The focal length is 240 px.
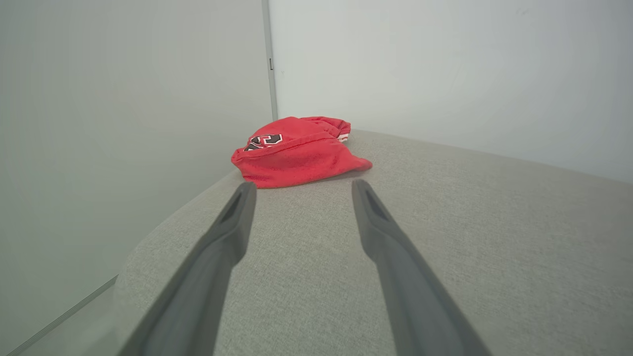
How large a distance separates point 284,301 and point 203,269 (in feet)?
0.596

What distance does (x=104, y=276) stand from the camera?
528 mm

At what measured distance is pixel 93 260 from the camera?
0.499 m

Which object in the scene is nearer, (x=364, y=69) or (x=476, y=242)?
(x=476, y=242)

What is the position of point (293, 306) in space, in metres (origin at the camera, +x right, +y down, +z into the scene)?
(-0.019, 0.123, 0.216)

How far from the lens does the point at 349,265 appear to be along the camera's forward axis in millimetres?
243

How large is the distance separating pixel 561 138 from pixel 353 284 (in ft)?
2.110

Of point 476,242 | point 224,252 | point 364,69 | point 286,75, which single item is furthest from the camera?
point 286,75

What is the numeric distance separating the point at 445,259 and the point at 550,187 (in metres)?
0.242

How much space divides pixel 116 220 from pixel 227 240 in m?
0.612

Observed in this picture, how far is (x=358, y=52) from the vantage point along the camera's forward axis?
68.1 cm

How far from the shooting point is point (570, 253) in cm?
23.5

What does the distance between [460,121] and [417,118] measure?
0.354 feet

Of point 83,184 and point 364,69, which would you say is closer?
point 83,184

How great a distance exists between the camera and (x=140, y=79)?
49.5cm

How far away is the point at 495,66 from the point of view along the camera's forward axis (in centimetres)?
54.2

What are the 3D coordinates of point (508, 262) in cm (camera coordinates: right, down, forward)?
(19.2, 9.2, 23.2)

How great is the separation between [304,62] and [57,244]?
2.469 ft

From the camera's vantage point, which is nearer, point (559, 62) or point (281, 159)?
point (281, 159)

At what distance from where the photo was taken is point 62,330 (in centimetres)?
46.9

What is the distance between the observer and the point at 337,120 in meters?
0.468

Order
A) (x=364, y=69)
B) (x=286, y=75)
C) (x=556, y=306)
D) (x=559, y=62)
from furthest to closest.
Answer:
(x=286, y=75)
(x=364, y=69)
(x=559, y=62)
(x=556, y=306)

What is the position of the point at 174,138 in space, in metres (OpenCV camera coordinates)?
(-0.346, -0.078, 0.594)
